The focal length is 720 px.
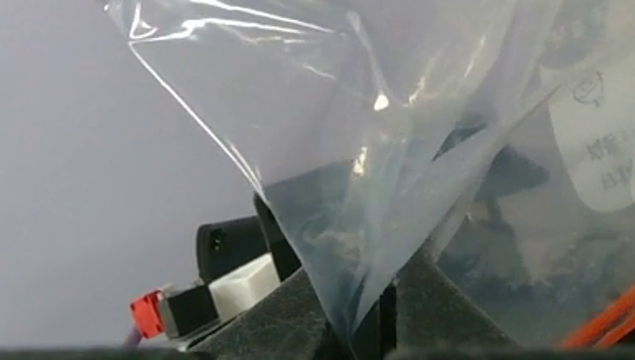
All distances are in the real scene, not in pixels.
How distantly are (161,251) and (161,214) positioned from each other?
0.041 meters

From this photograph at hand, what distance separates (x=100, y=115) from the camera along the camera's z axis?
68.1cm

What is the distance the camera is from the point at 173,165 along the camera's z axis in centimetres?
71.0

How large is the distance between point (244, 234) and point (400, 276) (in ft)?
0.962

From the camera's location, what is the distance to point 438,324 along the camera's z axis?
0.278 feet

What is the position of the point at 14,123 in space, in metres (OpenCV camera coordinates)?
(-0.266, -0.051, 0.673)

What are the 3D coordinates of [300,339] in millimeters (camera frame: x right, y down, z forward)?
(-2, 17, 81)

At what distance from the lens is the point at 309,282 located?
0.334 feet

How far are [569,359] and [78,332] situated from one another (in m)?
0.795

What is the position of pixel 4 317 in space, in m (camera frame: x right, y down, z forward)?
(-0.302, 0.133, 0.753)

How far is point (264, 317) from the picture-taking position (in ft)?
0.295

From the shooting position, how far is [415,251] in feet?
0.377

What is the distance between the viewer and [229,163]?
0.716 metres

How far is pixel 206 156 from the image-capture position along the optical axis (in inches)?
27.93

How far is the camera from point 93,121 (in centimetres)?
68.3
